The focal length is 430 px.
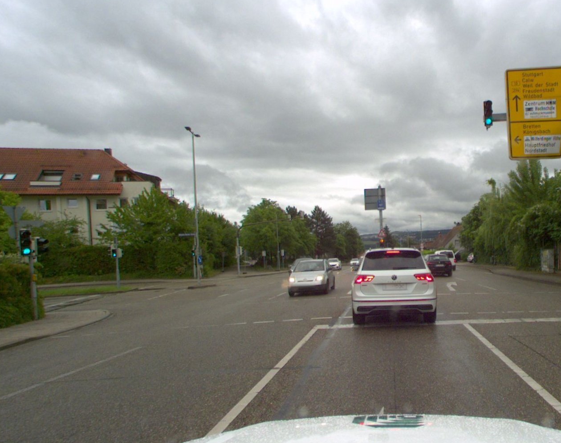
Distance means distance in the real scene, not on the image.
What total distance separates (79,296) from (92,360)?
985 inches

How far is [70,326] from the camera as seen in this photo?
1382 cm

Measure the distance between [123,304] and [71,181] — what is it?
33604 mm

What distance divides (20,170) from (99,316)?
42943mm

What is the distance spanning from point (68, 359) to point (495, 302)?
33.3 ft

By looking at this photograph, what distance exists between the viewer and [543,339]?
6368mm

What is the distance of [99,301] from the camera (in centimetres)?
2599

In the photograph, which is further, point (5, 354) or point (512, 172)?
point (512, 172)

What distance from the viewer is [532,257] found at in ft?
84.2

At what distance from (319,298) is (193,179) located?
17.6m

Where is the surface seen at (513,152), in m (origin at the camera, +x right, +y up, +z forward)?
(7.70, 2.29, 13.11)

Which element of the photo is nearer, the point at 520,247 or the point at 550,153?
the point at 550,153

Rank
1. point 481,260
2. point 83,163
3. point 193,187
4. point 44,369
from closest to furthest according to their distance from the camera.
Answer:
point 44,369 → point 193,187 → point 481,260 → point 83,163

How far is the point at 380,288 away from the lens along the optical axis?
27.6 feet

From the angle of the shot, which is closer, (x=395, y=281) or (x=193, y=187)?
(x=395, y=281)

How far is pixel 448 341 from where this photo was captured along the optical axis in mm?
6821

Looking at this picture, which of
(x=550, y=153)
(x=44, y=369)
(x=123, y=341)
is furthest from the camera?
(x=550, y=153)

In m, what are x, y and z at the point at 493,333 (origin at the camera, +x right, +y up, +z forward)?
(3.88, -2.02, 7.14)

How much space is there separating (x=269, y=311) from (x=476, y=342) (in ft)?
23.6

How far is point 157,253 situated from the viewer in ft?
141

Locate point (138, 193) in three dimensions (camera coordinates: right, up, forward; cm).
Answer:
(-1424, 273, 5149)

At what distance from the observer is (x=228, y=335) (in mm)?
9229

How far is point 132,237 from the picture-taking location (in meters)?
42.8
